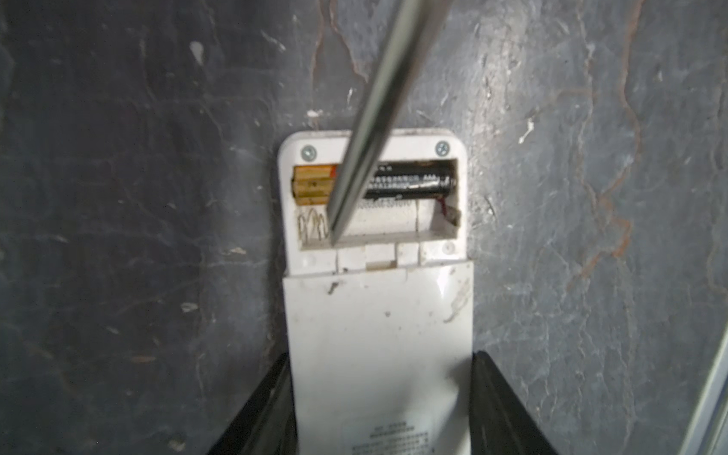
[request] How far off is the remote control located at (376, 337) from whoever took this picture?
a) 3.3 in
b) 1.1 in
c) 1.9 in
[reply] a)
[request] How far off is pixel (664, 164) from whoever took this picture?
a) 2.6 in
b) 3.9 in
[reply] b)
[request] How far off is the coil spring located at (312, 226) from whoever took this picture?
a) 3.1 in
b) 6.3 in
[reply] a)
